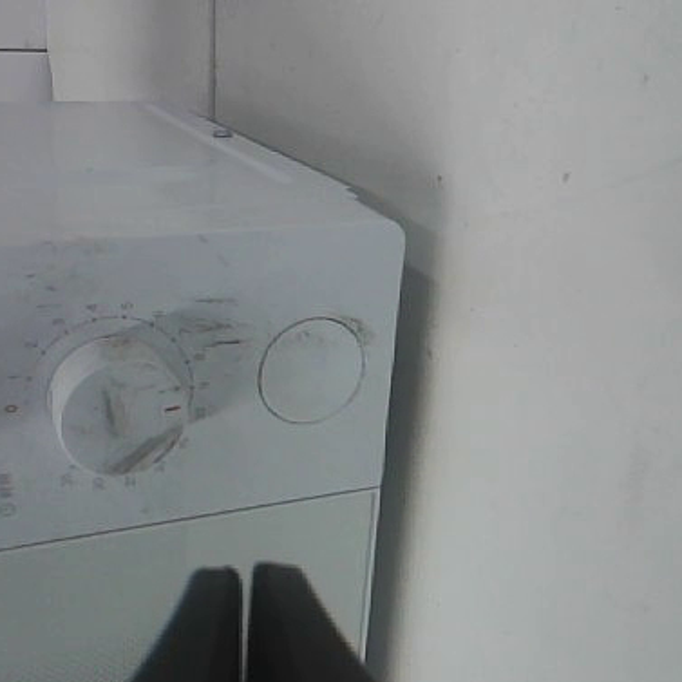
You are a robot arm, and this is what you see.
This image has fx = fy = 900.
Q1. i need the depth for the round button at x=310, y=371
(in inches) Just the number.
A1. 11.0

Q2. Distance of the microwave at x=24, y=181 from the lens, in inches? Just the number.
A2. 12.0

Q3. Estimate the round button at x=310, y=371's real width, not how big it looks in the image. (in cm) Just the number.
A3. 3.4

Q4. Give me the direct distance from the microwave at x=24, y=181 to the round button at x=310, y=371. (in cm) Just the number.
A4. 11.8

